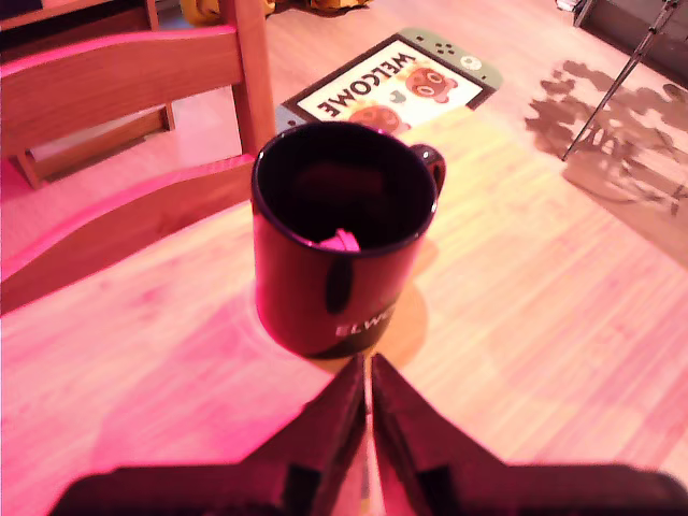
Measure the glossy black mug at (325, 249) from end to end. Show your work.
Real span ≈ 12.2 cm
Edge pixels: (293, 351), (364, 126)
Span in pixels = √((364 - 293)² + (351 - 126)²) = 236 px
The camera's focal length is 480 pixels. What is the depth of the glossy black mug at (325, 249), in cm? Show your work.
Distance from the camera = focal length · real span / span in pixels = 480 · 12.2 / 236 = 24.8 cm
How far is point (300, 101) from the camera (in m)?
1.56
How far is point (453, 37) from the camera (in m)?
1.97
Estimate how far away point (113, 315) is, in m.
0.26
